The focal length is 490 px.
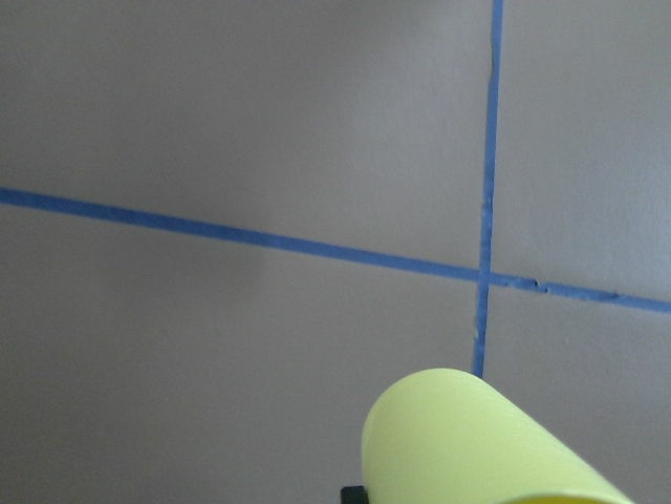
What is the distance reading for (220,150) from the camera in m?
0.356

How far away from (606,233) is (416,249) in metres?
0.183

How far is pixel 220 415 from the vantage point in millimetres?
351

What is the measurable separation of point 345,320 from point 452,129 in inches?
7.12

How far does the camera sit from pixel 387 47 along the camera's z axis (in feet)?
1.307

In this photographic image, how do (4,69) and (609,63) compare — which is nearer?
(4,69)

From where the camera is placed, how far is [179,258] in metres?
0.346

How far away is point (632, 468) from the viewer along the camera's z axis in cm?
41.6

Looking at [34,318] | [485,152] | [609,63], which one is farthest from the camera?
[609,63]

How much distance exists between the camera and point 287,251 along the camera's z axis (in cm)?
36.4

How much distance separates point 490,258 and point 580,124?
6.12 inches

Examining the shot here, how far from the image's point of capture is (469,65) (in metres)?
0.416

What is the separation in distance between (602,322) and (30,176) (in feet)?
1.502

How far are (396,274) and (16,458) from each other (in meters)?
0.291

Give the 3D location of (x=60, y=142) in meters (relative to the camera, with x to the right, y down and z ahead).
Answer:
(-0.186, -0.076, 0.328)

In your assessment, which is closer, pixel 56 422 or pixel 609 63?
pixel 56 422

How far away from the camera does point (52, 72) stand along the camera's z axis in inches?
13.09

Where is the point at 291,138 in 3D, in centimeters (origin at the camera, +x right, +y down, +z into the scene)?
(-3.3, -8.8, 37.0)

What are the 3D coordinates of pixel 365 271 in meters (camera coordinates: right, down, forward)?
(0.023, 0.013, 0.379)

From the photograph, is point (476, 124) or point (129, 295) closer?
point (129, 295)

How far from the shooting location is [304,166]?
0.370m

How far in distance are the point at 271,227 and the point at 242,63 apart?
126 millimetres

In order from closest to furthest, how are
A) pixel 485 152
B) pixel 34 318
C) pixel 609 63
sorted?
pixel 34 318 → pixel 485 152 → pixel 609 63
